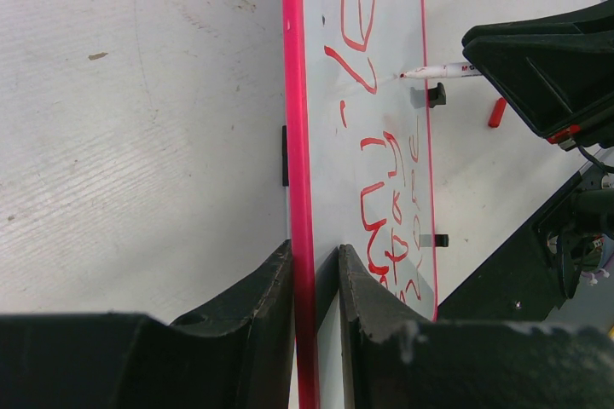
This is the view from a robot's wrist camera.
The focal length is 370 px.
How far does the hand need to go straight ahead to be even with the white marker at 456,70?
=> Around 15.3 centimetres.
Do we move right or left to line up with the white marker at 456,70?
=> Right.
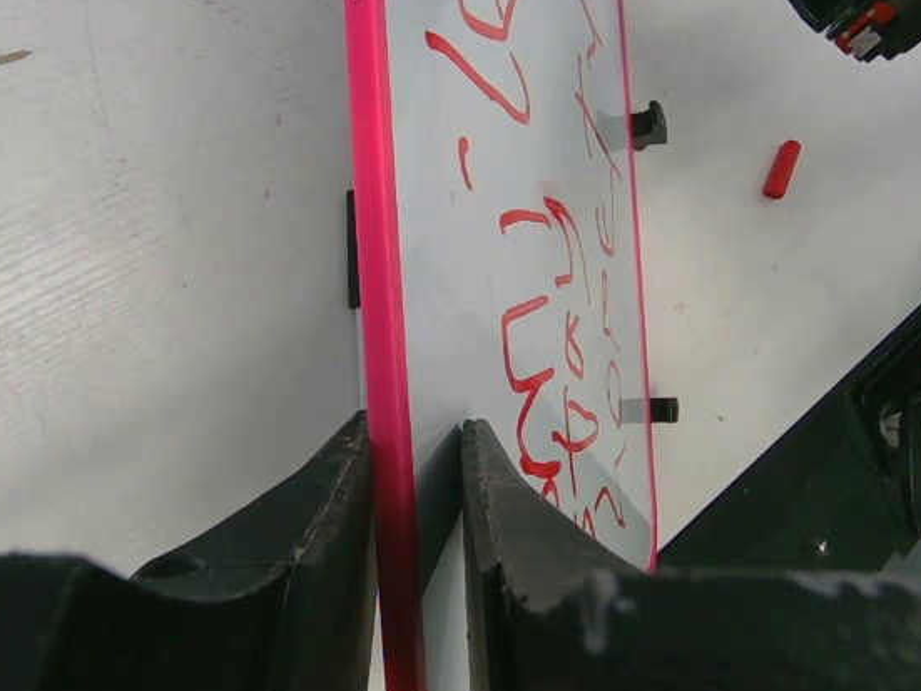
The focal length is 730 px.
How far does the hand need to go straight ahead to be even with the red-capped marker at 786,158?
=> Around 30.3 centimetres.
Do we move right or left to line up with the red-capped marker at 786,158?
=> Right.
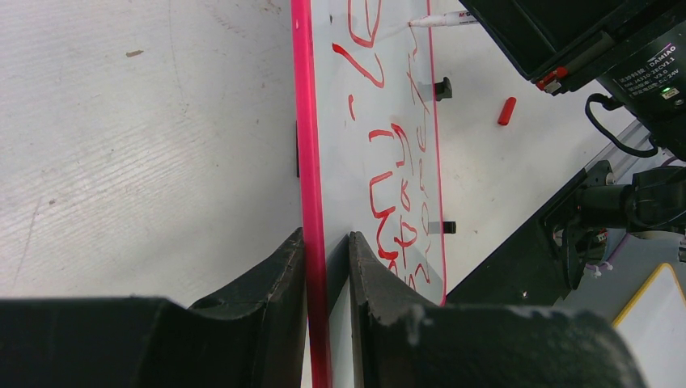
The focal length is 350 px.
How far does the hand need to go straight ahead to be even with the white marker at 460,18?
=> Around 18.1 centimetres.
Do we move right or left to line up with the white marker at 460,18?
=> Right.
